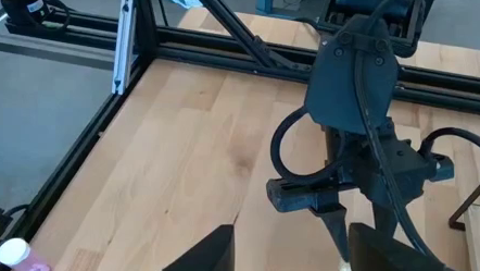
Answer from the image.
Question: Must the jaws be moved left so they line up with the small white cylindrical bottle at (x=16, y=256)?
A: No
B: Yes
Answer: B: Yes

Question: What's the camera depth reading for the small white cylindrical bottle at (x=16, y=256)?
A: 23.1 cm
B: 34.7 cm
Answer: B: 34.7 cm

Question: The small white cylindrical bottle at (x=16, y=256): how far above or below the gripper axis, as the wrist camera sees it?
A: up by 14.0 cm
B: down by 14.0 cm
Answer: B: down by 14.0 cm

